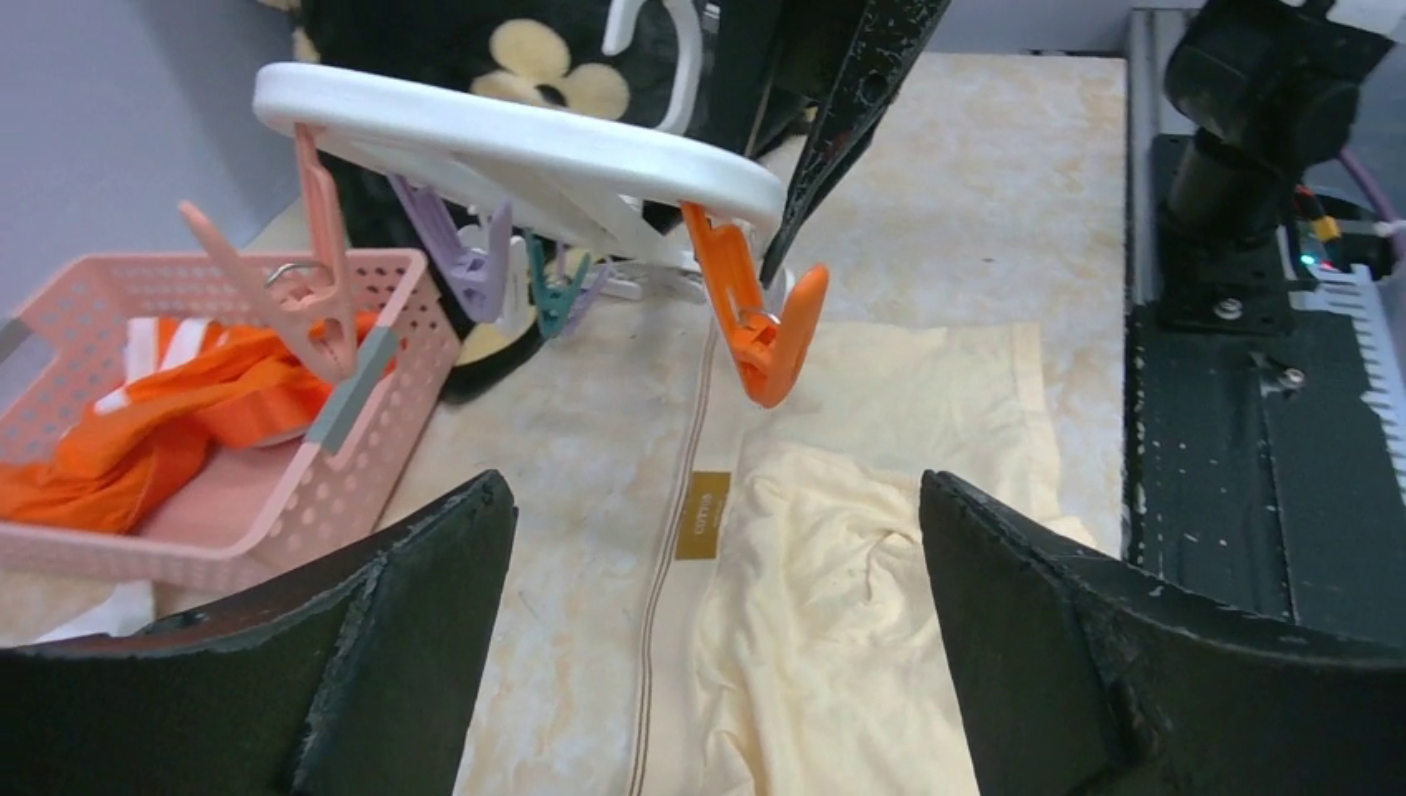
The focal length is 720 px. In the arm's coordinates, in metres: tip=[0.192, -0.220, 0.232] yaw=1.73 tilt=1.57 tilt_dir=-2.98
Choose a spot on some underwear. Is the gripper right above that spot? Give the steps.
Underwear: pixel (798, 697)
Where the gripper would land: (813, 755)
Error right in the picture ≈ -0.005 m
Error up in the picture ≈ 0.024 m
Picture right, in the arm's axes = (cos(yaw), sin(yaw)) = (cos(1.73), sin(1.73)) = (-0.159, 0.987)
Picture up, in the arm's axes = (-sin(yaw), cos(yaw)) = (-0.987, -0.159)
Move = error right × picture right + error up × picture up = -0.005 × (-0.159, 0.987) + 0.024 × (-0.987, -0.159) = (-0.023, -0.009) m
Target = tip + move = (0.192, -0.220) + (-0.023, -0.009) = (0.169, -0.229) m
Length of the move = √((-0.023)² + (-0.009)²) = 0.025 m
Lined up (within 0.02 m)? 0.025 ≥ 0.02, so no
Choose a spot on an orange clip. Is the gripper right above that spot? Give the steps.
Orange clip: pixel (768, 340)
Where the gripper would land: (813, 755)
Error right in the picture ≈ 0.012 m (measured parallel to the ground, though from here the point appears left of the landing spot)
Error up in the picture ≈ 0.054 m
Picture right, in the arm's axes = (cos(yaw), sin(yaw)) = (cos(1.73), sin(1.73)) = (-0.159, 0.987)
Picture up, in the arm's axes = (-sin(yaw), cos(yaw)) = (-0.987, -0.159)
Move = error right × picture right + error up × picture up = 0.012 × (-0.159, 0.987) + 0.054 × (-0.987, -0.159) = (-0.055, 0.003) m
Target = tip + move = (0.192, -0.220) + (-0.055, 0.003) = (0.137, -0.217) m
Length of the move = √((-0.055)² + 0.003²) = 0.055 m
Lined up (within 0.02 m)? 0.055 ≥ 0.02, so no
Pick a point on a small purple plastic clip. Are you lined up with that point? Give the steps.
Small purple plastic clip: pixel (476, 269)
Where the gripper would land: (813, 755)
Error right in the picture ≈ -0.098 m
Error up in the picture ≈ 0.129 m
Picture right, in the arm's axes = (cos(yaw), sin(yaw)) = (cos(1.73), sin(1.73)) = (-0.159, 0.987)
Picture up, in the arm's axes = (-sin(yaw), cos(yaw)) = (-0.987, -0.159)
Move = error right × picture right + error up × picture up = -0.098 × (-0.159, 0.987) + 0.129 × (-0.987, -0.159) = (-0.112, -0.117) m
Target = tip + move = (0.192, -0.220) + (-0.112, -0.117) = (0.080, -0.337) m
Length of the move = √((-0.112)² + (-0.117)²) = 0.162 m
Lined up (within 0.02 m)? 0.162 ≥ 0.02, so no
